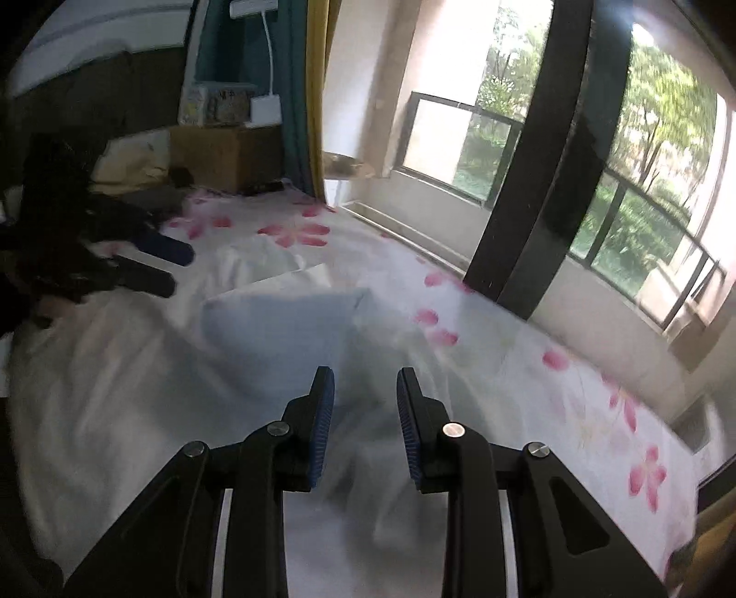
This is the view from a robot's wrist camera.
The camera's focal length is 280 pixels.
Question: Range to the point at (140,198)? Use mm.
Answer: 311 millimeters

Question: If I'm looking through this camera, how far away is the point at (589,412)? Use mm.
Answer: 232 millimeters

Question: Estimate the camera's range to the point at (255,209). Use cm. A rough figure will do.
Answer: 44 centimeters

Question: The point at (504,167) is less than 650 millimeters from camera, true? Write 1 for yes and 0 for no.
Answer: 0

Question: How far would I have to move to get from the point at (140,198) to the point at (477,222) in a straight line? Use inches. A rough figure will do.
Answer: 67 inches

